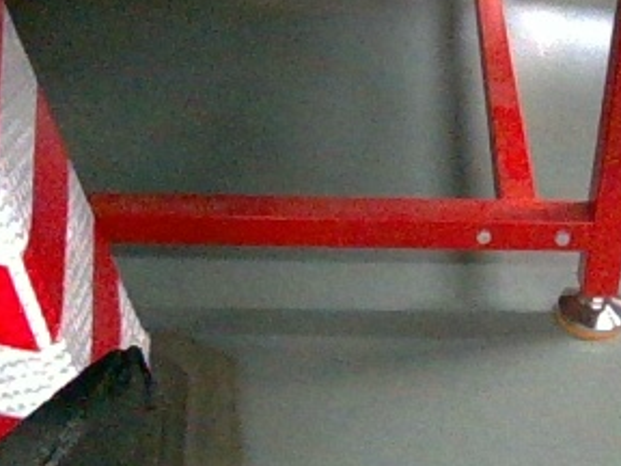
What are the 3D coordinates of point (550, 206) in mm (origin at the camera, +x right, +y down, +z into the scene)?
(249, -28, 871)

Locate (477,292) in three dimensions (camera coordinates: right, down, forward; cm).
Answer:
(19.5, 6.9, 99.5)

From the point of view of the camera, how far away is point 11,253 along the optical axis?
0.57 m

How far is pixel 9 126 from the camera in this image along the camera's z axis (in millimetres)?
580

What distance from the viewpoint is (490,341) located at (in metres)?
0.93

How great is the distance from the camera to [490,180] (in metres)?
1.18

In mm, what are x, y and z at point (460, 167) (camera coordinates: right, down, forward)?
(215, -94, 1215)

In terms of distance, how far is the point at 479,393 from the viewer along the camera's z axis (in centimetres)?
86.8

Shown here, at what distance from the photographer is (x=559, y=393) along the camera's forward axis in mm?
860

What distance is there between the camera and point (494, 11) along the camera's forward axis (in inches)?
51.88

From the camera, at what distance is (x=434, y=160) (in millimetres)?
1237

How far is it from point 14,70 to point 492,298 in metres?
0.59

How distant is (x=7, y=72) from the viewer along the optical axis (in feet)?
1.93
